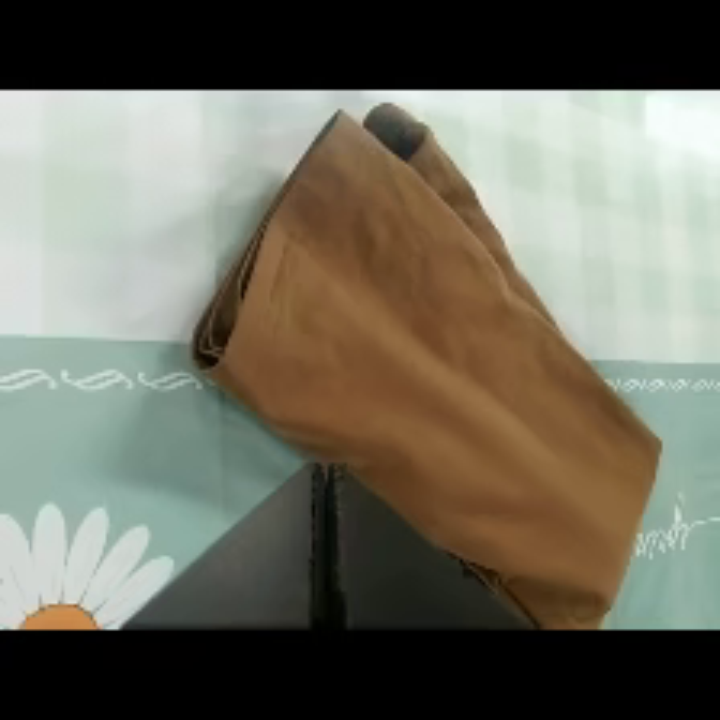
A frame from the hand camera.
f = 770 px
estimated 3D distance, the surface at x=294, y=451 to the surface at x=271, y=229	4.5 inches.
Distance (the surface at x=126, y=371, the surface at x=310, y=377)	3.6 inches.
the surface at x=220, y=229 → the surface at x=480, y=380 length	7.1 inches.
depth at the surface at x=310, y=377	15.4 inches.
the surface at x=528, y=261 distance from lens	20.8 inches.
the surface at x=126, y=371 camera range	13.8 inches.
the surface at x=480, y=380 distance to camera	18.2 inches.
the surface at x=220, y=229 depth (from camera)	15.2 inches.
